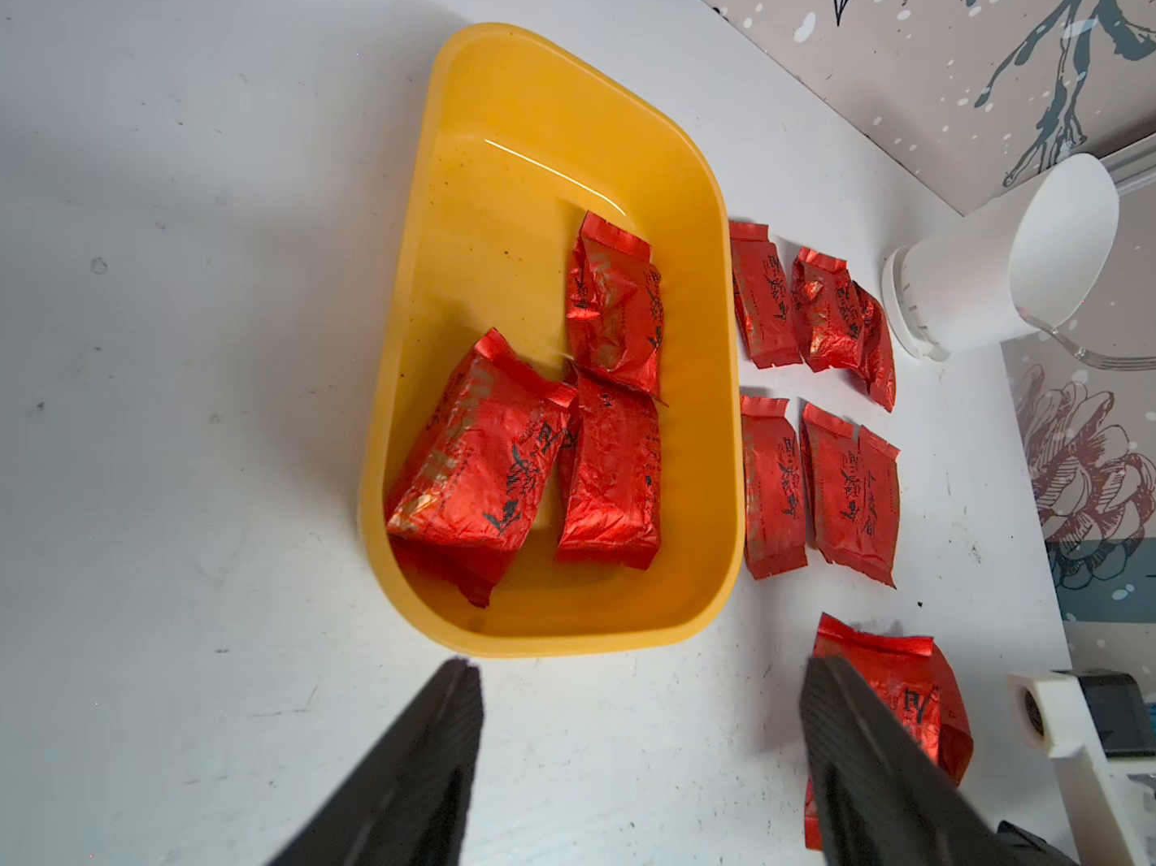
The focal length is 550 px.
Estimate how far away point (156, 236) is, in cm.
19.8
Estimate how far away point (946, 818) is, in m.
0.061
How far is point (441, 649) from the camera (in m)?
0.220
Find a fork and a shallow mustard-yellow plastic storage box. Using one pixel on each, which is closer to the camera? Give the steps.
Fork: at (1119, 363), depth ≈ 66.9 cm
Shallow mustard-yellow plastic storage box: at (539, 146), depth ≈ 30.3 cm
Compare the depths: 30.3 < 66.9
Closer to the camera: shallow mustard-yellow plastic storage box
